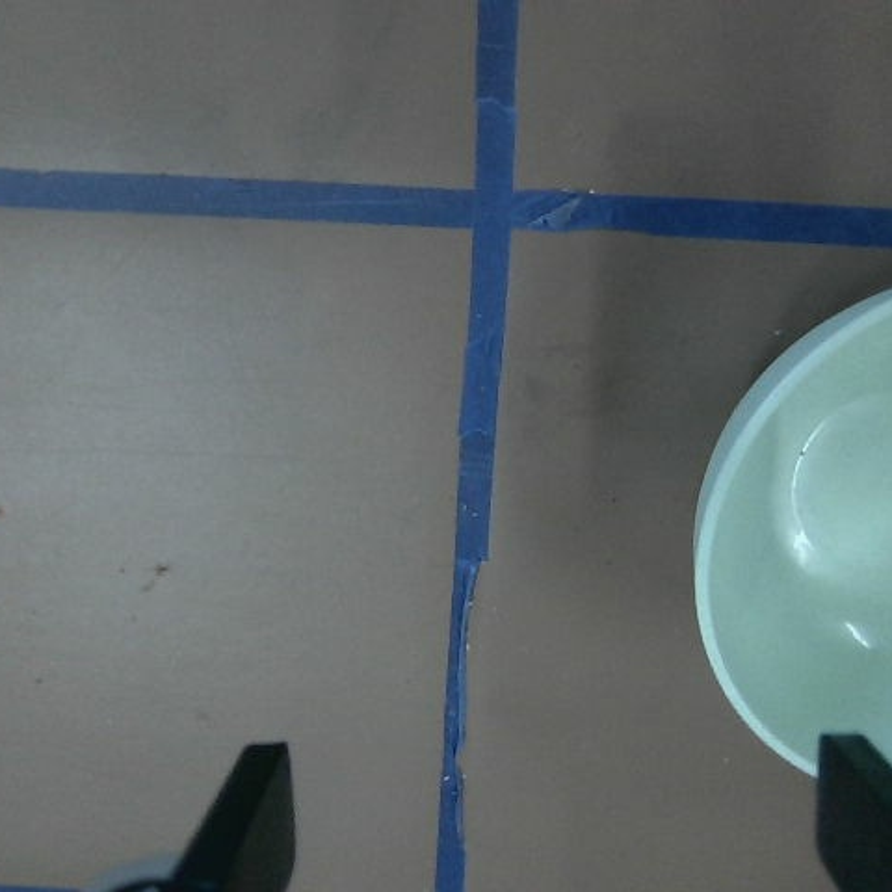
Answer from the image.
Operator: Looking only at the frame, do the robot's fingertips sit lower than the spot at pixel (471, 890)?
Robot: No.
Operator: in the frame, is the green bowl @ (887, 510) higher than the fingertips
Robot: Yes.
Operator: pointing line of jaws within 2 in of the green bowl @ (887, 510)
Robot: No.
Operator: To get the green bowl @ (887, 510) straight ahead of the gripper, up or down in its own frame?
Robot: Up.
